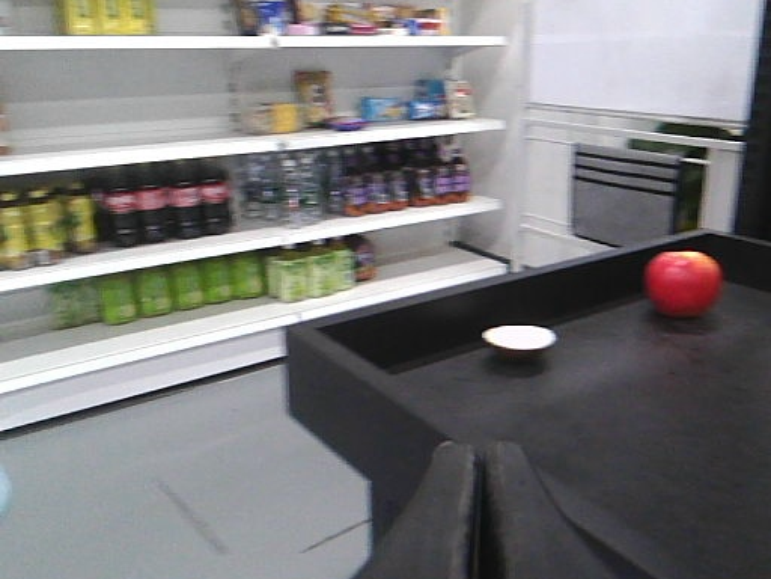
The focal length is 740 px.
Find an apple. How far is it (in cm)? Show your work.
Position in the image: (685, 284)
Edges: (645, 284), (722, 284)
Apparent size = 722 − 645 = 77 px
True size ≈ 10.0 cm
Distance = focal length × true size ÷ apparent size = 740 × 10.0 ÷ 77 = 96.1 cm
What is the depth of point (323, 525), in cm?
171.9
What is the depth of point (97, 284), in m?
2.364
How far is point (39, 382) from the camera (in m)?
2.087
